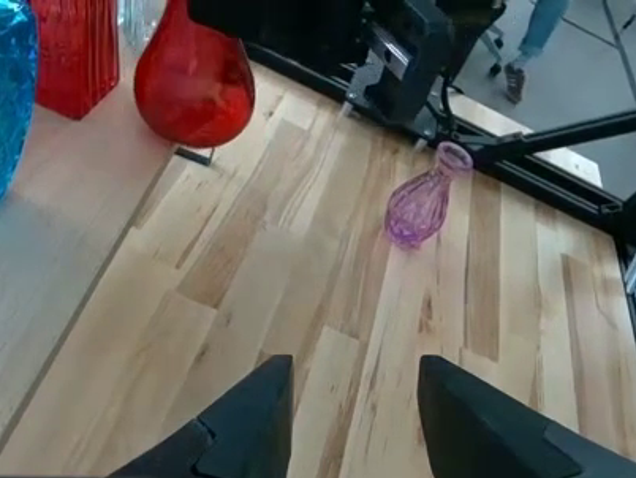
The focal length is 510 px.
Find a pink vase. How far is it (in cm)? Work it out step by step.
Position in the image: (416, 204)
Opposite edges: (389, 238), (469, 156)
Apparent size = √((469 - 389)² + (238 - 156)²) = 115 px
Actual size ≈ 11.5 cm
Depth = focal length × actual size / apparent size = 510 × 11.5 / 115 = 51.0 cm
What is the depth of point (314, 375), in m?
0.420
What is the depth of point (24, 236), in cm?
23.6
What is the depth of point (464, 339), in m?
0.502
